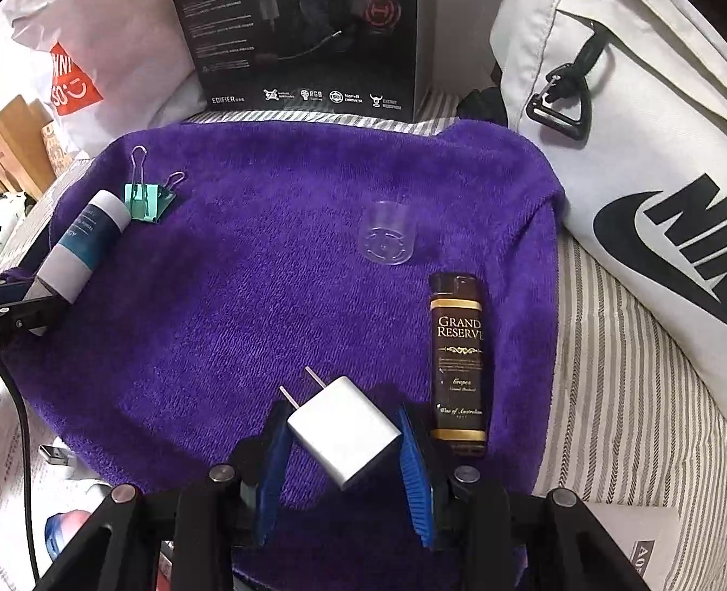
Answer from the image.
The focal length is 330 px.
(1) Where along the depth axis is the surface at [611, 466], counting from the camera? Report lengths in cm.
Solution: Approximately 10.9 centimetres.
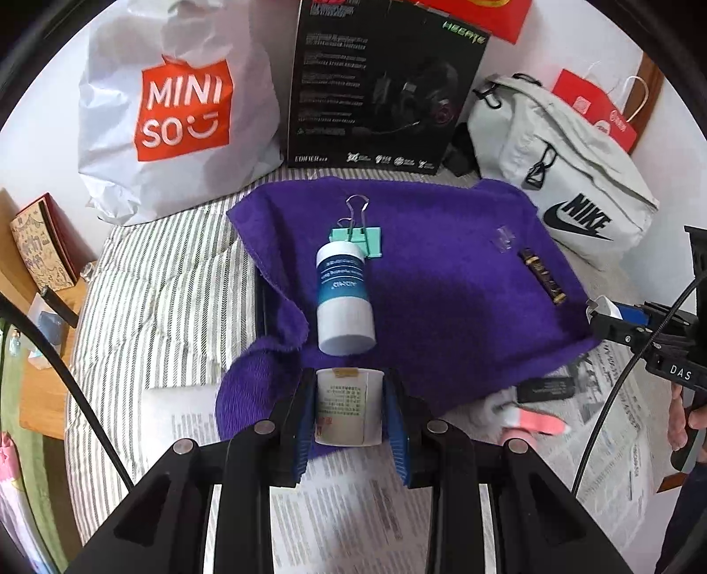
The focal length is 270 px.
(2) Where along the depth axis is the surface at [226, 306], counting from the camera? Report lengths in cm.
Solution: Approximately 19.7 centimetres.
